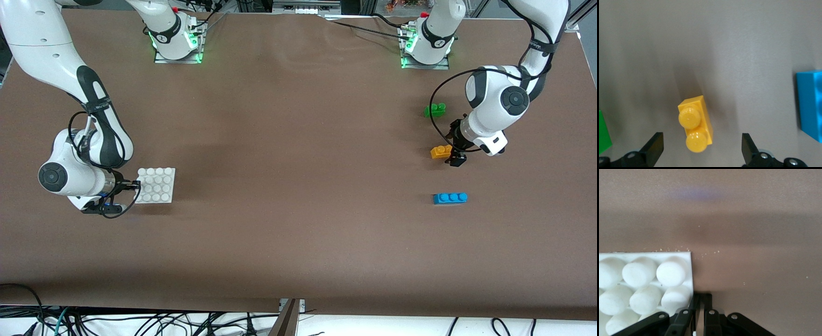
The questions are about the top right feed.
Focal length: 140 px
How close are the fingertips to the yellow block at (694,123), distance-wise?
2.0 cm.
